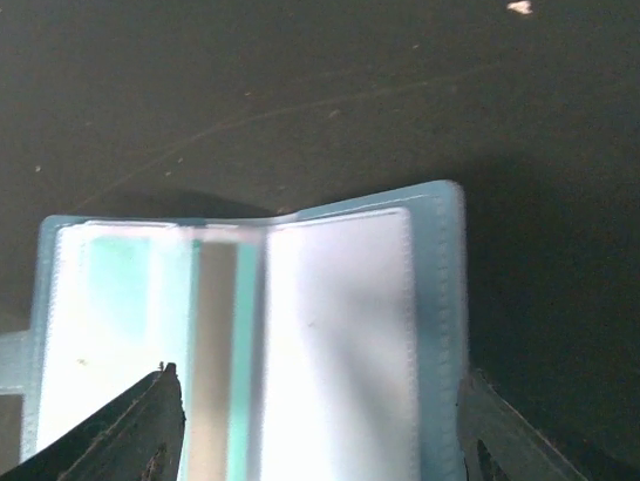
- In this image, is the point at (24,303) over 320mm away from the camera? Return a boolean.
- false
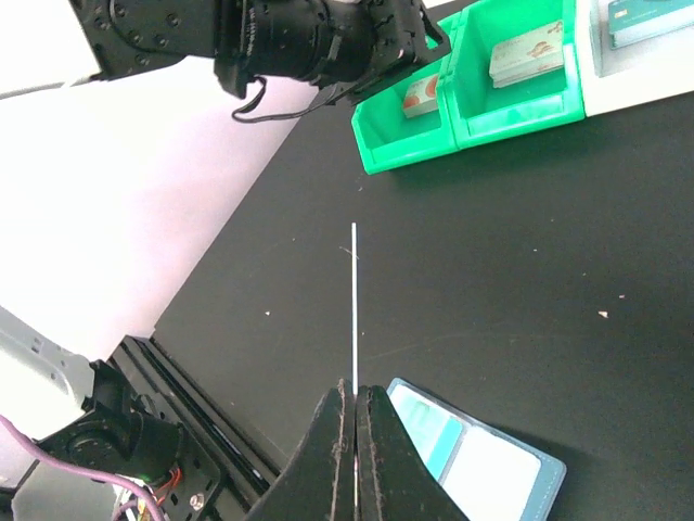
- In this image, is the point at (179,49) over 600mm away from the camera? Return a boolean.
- false
